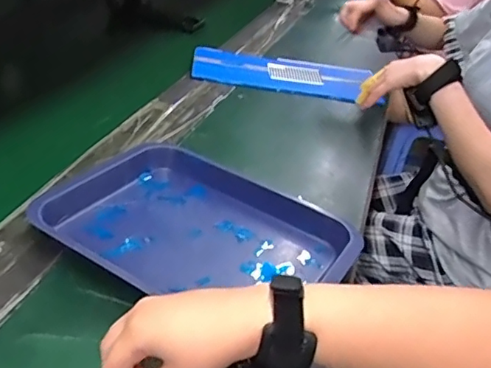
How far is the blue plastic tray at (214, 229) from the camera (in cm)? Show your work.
Endpoints: (28, 208), (361, 246)
True size ≈ 33.2 cm
Size in the image = √((361 - 28)² + (246 - 208)²) = 335 px
Focal length ≈ 560 px
Distance from the camera = focal length × true size / size in the image = 560 × 33.2 / 335 = 55.5 cm
